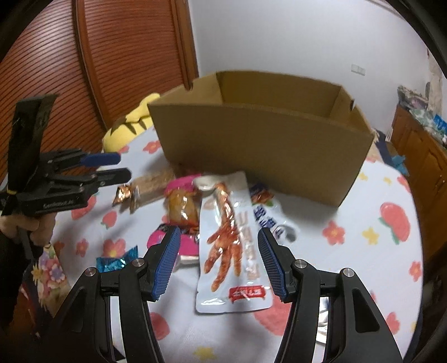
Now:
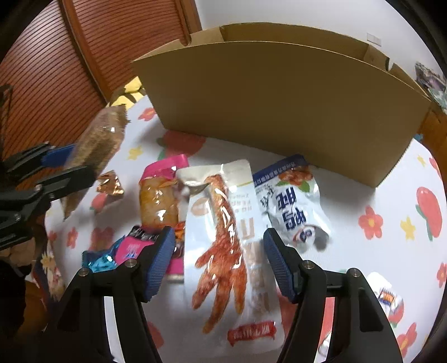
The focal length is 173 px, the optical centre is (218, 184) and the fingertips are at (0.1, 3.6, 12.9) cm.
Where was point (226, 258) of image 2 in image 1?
[228, 237]
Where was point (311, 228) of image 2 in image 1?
[282, 227]
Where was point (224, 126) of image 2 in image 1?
[218, 160]
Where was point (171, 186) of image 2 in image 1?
[192, 195]
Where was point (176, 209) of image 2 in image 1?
[196, 212]
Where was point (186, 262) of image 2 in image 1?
[200, 244]
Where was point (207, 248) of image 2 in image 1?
[215, 230]
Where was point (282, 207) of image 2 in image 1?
[257, 218]
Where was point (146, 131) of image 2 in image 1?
[151, 162]
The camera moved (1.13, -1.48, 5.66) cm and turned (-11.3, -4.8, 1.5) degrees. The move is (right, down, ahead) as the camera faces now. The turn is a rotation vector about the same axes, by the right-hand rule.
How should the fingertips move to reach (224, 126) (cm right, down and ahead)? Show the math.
Same point in image 1: (218, 160)
Lens distortion: small
Corrected for the turn = (218, 160) rotated by (11.3, 4.8, -1.5) degrees = (232, 123)
Disparity in x = 232 - 224 = 8 px, too small to triangulate
Depth by eye ≈ 16.6 cm
Right of the camera ≈ 0.6 cm
Down from the camera ≈ -5.9 cm
Offset = (right, down, depth) - fingertips = (0.6, -5.9, 16.6) - (0.1, 3.6, 12.9) = (0.5, -9.5, 3.7) cm
Is that point where the fingertips would close? no
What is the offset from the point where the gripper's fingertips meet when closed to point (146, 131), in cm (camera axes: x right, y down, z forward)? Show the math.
Same point in image 1: (151, 162)
Lens distortion: too large to triangulate
Depth by eye ≈ 26.2 cm
Right of the camera ≈ -12.2 cm
Down from the camera ≈ -9.0 cm
Offset = (right, down, depth) - fingertips = (-12.2, -9.0, 26.2) - (0.1, 3.6, 12.9) = (-12.3, -12.6, 13.3) cm
Is that point where the fingertips would close? no
